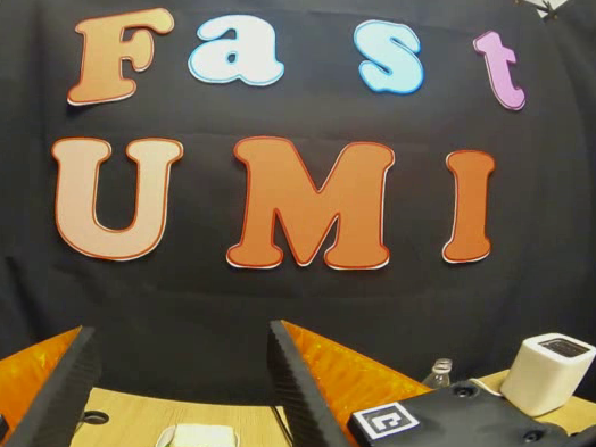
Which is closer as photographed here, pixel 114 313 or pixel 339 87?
pixel 114 313

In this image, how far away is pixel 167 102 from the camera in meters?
0.722

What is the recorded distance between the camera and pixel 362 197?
0.775m

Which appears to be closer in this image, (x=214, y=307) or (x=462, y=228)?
(x=214, y=307)

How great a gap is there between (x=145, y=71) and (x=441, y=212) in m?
0.808

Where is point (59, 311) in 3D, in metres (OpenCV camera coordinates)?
(-0.514, 0.255, 0.672)

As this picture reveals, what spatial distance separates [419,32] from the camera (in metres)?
0.865

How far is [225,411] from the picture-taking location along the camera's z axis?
669mm

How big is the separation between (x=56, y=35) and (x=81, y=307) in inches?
33.27

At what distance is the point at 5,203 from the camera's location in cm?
62.5

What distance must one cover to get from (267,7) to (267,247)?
0.710m

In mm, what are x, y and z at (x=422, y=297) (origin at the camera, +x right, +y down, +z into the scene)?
(305, 202, 809)

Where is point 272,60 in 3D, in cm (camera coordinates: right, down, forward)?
(-4.1, -43.4, 78.0)

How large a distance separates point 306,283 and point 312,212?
0.171m

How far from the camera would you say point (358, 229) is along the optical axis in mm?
775

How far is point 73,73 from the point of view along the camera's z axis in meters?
0.690

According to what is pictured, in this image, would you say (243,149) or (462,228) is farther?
(462,228)

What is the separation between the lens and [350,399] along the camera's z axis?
102mm

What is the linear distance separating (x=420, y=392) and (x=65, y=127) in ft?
2.827

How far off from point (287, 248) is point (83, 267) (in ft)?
1.455

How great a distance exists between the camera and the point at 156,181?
696 mm
